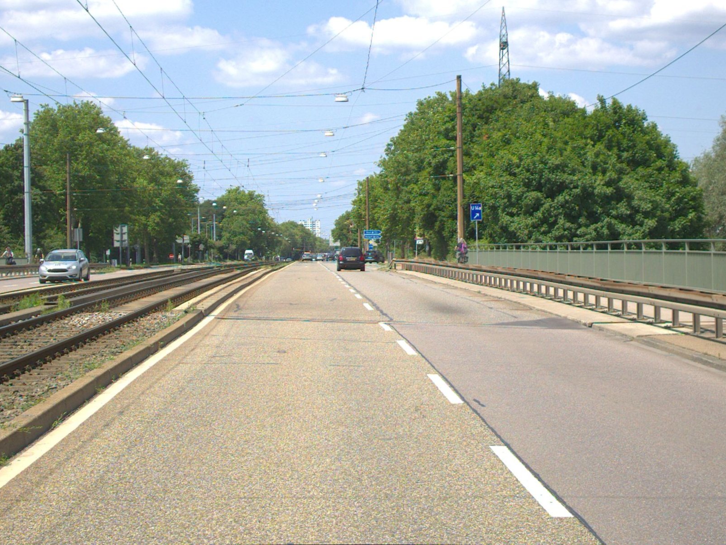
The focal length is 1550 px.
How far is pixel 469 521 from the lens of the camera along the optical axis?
8.51 m

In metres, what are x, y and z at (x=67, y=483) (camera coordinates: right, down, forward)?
(-1.87, 1.33, 9.85)

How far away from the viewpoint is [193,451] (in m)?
11.4

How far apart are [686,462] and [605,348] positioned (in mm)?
11530

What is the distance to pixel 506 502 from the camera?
9216mm

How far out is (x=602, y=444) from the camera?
1206 cm

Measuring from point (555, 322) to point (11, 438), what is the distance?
19120mm

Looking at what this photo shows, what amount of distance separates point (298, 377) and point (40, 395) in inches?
144

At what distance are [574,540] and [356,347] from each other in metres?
14.3

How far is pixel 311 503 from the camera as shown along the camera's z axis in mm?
9151

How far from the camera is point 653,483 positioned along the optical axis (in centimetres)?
1017

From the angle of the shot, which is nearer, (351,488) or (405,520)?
(405,520)

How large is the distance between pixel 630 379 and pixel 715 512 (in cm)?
872

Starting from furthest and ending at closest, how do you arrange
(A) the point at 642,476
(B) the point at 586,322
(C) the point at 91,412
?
(B) the point at 586,322
(C) the point at 91,412
(A) the point at 642,476

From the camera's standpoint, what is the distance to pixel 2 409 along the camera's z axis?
13541 millimetres

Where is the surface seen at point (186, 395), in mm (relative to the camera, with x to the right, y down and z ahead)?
(-1744, 1208, 15345)

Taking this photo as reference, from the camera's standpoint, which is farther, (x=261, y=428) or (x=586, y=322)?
(x=586, y=322)

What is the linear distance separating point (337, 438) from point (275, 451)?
91 centimetres

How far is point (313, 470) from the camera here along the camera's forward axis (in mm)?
10518

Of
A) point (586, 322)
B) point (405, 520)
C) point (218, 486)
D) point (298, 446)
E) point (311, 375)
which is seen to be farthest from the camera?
point (586, 322)

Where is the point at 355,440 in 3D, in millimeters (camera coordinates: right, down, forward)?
(-62, 1296, 12057)

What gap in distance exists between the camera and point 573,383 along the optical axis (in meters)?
17.0
